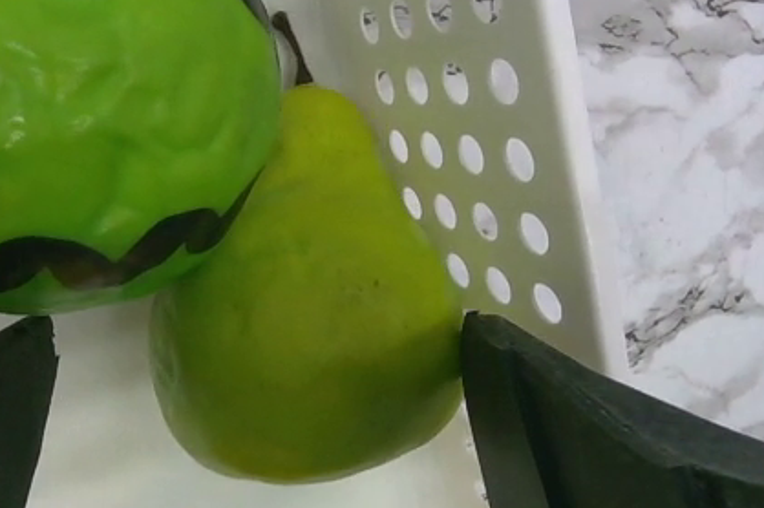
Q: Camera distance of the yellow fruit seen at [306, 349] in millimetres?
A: Estimated at 132 mm.
